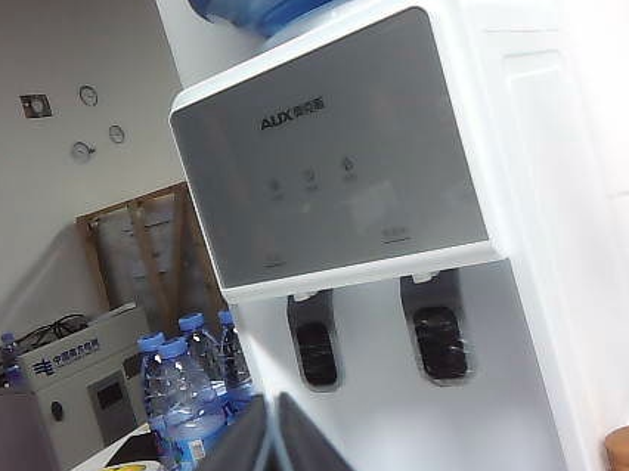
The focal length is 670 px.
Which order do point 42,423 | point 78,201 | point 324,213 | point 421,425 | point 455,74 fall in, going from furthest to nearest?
point 78,201, point 42,423, point 421,425, point 324,213, point 455,74

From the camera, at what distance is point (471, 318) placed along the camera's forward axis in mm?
470

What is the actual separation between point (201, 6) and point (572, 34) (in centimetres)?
32.1

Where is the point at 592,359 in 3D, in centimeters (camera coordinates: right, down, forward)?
(19.2, 8.6, 48.5)

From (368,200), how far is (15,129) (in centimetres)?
221.0

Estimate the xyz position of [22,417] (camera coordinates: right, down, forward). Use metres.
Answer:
(-0.858, 0.536, 1.924)

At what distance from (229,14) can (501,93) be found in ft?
0.76

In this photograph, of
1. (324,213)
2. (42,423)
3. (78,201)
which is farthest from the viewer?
(78,201)

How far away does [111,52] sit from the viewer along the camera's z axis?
2737mm

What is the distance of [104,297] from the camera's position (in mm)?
2378

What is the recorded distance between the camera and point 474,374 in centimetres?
46.6

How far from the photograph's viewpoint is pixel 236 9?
1.728 feet

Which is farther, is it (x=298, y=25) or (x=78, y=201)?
(x=78, y=201)

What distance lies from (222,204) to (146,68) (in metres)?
2.54

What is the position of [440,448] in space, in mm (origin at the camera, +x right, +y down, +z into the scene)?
(98, 167, 539)

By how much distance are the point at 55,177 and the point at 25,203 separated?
161mm

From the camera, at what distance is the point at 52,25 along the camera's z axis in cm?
255.2

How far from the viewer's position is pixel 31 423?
191.9 centimetres

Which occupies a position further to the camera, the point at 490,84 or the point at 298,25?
the point at 298,25

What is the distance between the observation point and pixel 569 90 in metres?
0.57

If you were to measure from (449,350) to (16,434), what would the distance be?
187.5 cm

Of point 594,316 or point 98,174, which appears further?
point 98,174

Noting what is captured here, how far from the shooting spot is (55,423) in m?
1.88
